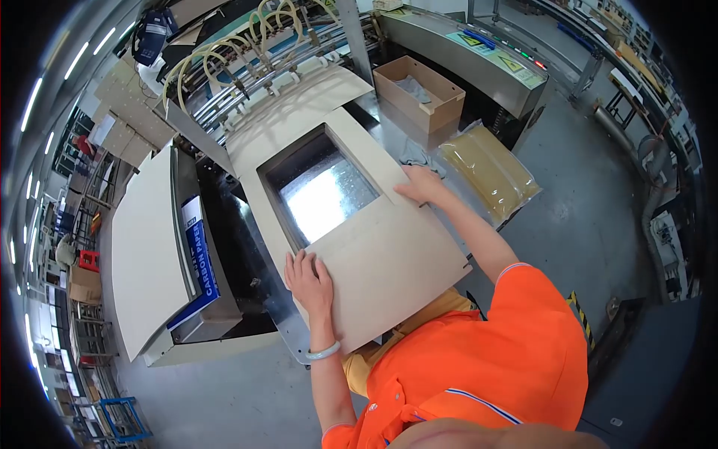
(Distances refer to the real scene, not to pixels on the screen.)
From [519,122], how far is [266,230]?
2.616 ft

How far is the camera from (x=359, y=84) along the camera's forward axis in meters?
0.60

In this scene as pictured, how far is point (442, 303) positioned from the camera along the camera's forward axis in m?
0.51

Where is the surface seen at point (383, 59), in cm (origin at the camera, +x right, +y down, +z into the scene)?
(10.3, -65.2, 71.5)

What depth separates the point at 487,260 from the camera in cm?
36.3

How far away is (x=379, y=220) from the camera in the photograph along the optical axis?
1.615 ft

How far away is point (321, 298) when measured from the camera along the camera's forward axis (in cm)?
42.7

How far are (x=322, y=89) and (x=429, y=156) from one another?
38.9 cm

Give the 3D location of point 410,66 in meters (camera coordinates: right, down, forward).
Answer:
(0.183, -0.547, 0.626)

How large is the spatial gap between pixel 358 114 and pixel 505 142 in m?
0.51

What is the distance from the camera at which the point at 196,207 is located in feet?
1.39

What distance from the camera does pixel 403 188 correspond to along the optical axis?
477 mm

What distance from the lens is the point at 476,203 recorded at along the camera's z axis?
54.0 cm

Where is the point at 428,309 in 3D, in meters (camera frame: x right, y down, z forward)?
(0.171, 0.196, 0.513)

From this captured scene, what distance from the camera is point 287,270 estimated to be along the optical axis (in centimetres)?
47.4

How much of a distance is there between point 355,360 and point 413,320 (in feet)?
0.60
